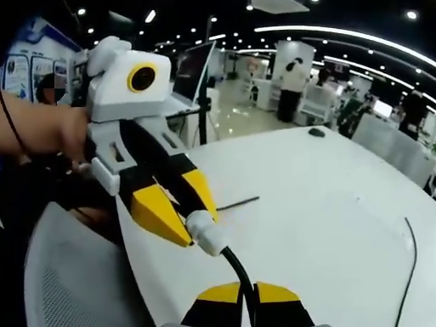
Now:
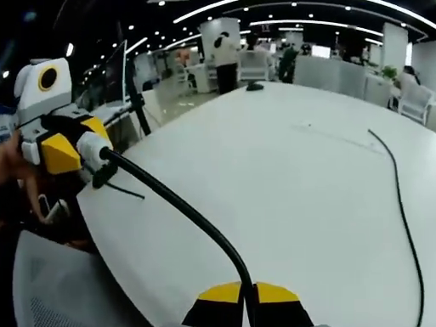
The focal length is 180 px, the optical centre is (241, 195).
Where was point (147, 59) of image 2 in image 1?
[218, 54]
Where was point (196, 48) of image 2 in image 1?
[267, 62]
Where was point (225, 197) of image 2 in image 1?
[268, 253]
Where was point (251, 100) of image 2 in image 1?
[311, 146]
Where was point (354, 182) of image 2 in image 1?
[376, 273]
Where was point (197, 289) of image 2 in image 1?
hidden
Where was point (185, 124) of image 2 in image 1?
[244, 150]
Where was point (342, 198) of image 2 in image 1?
[361, 286]
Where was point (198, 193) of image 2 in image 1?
[244, 238]
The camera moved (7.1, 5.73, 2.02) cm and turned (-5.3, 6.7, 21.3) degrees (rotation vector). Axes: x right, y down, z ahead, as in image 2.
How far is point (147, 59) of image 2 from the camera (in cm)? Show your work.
Match in image 1: (218, 54)
Lens distortion: too large to triangulate
Estimated depth ≈ 361.8 cm
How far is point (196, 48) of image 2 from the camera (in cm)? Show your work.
Match in image 1: (267, 62)
Lens distortion: too large to triangulate
Estimated depth ≈ 394.6 cm
